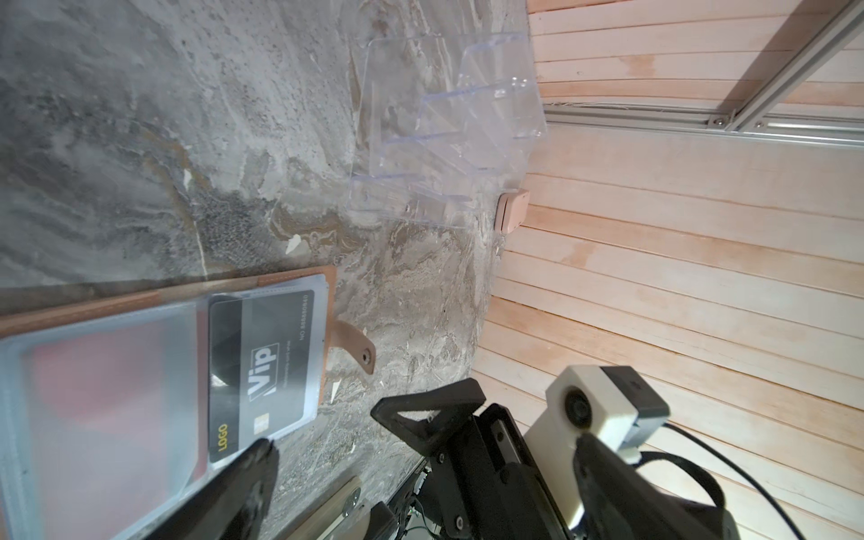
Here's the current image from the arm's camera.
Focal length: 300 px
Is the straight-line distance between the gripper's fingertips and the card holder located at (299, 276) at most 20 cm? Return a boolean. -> True
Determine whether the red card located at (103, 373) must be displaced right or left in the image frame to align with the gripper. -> Right
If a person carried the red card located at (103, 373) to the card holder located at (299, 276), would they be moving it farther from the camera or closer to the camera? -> Farther
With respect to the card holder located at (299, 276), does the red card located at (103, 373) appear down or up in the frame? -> Down
